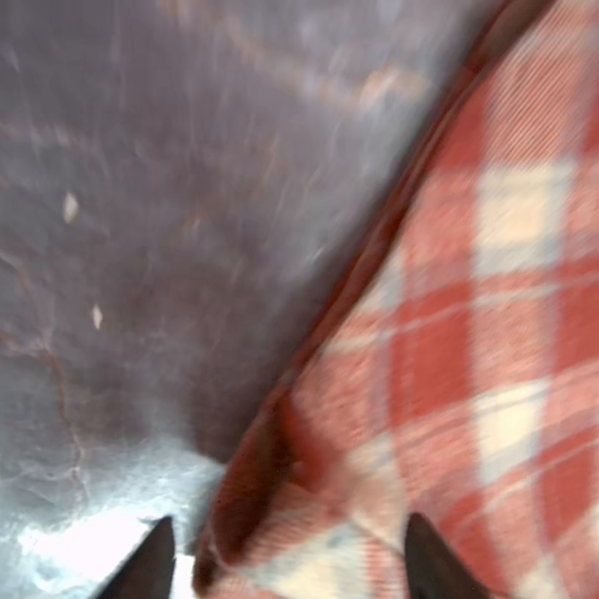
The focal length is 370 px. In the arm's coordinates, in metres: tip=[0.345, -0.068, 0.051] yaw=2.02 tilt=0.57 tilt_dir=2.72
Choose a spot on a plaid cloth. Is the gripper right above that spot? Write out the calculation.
Plaid cloth: at (524, 397)
Where the gripper would land: (233, 464)
Error right in the image ≈ 0.141 m
Error up in the image ≈ 0.009 m
Image right, in the arm's axes = (cos(yaw), sin(yaw)) = (cos(2.02), sin(2.02)) = (-0.434, 0.901)
Image up, in the arm's axes = (-sin(yaw), cos(yaw)) = (-0.901, -0.434)
Move = error right × image right + error up × image up = 0.141 × (-0.434, 0.901) + 0.009 × (-0.901, -0.434) = (-0.069, 0.123) m
Target = tip + move = (0.345, -0.068) + (-0.069, 0.123) = (0.276, 0.055) m
Distance to move = √((-0.069)² + 0.123²) = 0.141 m
Lined up (within 0.02 m)? 0.141 ≥ 0.02, so no
